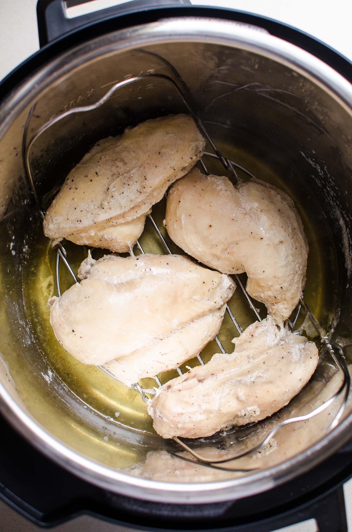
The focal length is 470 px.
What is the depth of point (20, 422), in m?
0.29
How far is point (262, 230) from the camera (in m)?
0.34
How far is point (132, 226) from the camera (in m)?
0.36
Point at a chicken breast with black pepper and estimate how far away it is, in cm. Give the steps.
Position in the image: (141, 313)
Edge pixels: (53, 327), (228, 298)
Size in the image = √((228 - 53)² + (327 - 298)²) = 177 px
True size ≈ 13.0 cm
Depth = focal length × true size / size in the image = 470 × 13.0 / 177 = 34.5 cm
